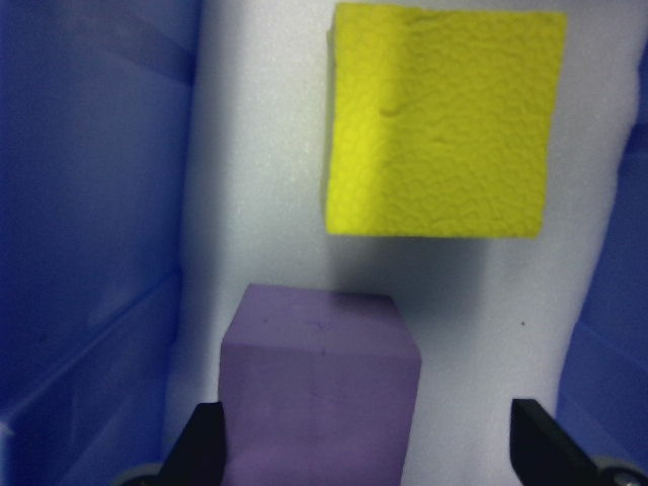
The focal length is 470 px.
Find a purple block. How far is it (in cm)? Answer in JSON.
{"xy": [320, 367], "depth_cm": 13.6}
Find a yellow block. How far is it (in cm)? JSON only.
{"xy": [447, 93], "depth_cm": 12.0}
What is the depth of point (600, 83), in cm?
18.0
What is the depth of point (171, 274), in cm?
18.2
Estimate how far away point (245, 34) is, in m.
0.176
